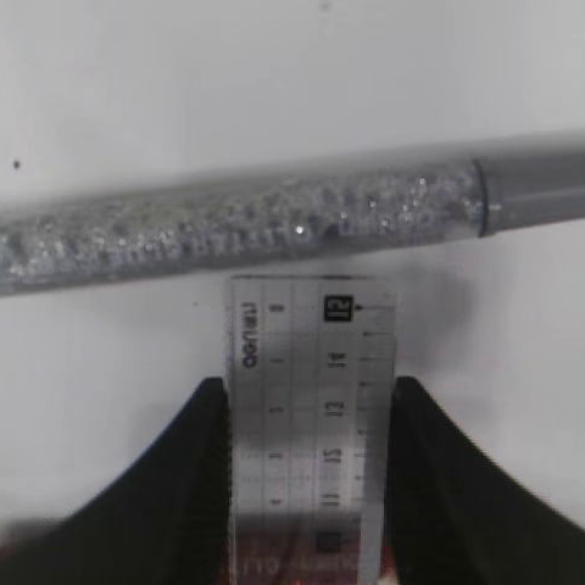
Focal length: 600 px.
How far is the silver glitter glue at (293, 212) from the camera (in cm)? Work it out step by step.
Actual size ≈ 1.3 cm
Endpoints: (290, 180), (299, 257)
Apparent size = √((299 - 290)² + (257 - 180)²) = 78 px
Distance from the camera = focal length × actual size / apparent size = 600 × 1.3 / 78 = 10.0 cm
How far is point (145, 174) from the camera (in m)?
0.106
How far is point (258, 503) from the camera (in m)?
0.116
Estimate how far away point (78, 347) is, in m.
0.117
